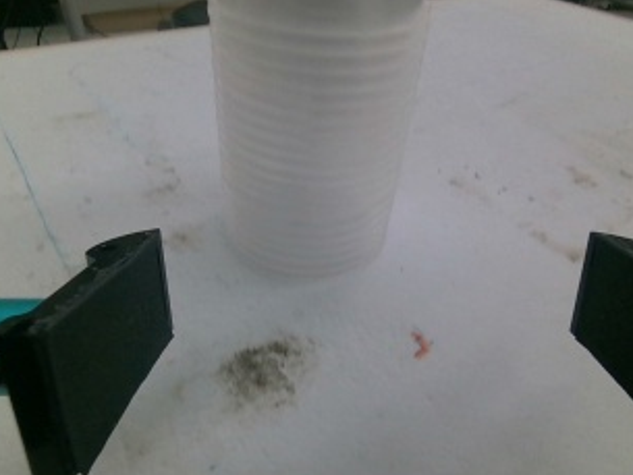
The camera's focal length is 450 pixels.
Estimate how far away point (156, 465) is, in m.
0.12
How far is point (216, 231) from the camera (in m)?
0.20
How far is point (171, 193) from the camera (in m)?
0.21
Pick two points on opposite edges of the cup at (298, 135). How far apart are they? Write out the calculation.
Real size: about 6.5 cm
Edges: (218, 135), (405, 135)
Apparent size = 405 - 218 = 187 px
